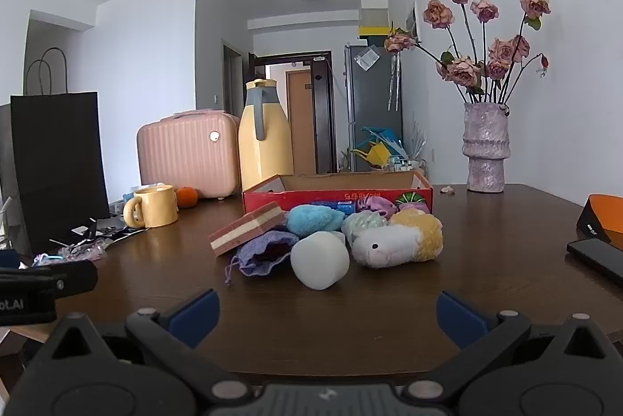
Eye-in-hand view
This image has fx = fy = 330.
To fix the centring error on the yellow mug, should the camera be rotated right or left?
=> left
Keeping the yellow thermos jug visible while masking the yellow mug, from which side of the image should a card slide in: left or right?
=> left
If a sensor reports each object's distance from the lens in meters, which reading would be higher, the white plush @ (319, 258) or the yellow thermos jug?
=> the yellow thermos jug
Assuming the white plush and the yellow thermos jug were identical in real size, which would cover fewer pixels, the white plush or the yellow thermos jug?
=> the yellow thermos jug
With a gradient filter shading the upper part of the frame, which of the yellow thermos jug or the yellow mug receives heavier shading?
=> the yellow thermos jug
